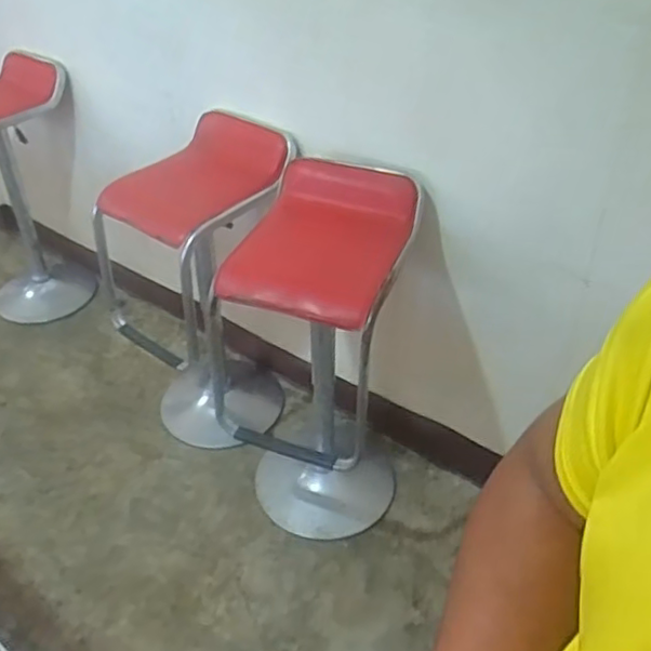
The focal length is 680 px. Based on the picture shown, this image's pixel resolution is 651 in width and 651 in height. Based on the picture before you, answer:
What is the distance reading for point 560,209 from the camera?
1.568 meters

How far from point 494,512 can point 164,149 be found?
1.828 meters

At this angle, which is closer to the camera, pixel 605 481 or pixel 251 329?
pixel 605 481

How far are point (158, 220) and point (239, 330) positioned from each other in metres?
0.597

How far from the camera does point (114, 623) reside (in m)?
1.511

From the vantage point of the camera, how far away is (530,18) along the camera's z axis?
1.369 metres

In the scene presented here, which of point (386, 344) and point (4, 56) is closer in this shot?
point (386, 344)

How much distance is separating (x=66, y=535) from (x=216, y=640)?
47.8 cm

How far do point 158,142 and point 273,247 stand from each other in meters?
0.830

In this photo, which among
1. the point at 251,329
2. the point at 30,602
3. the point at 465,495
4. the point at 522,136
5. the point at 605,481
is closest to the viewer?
the point at 605,481

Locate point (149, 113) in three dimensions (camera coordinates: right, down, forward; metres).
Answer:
(-0.522, -0.631, 1.961)

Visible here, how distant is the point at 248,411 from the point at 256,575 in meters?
0.558

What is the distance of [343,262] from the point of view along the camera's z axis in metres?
1.469

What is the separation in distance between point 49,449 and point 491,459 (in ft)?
4.137

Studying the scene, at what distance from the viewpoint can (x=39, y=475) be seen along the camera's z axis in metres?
1.849

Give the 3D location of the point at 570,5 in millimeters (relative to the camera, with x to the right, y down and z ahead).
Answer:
(485, -634, 1336)

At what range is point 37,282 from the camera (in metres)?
2.409

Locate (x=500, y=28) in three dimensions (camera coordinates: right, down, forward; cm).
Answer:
(36.5, -62.2, 140.7)

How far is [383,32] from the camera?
1.497 metres

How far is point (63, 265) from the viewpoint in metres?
2.743

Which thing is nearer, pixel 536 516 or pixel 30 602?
pixel 536 516

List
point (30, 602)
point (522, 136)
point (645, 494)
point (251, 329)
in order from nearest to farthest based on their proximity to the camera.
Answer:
point (645, 494), point (522, 136), point (30, 602), point (251, 329)

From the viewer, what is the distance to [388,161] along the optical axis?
1.919 meters
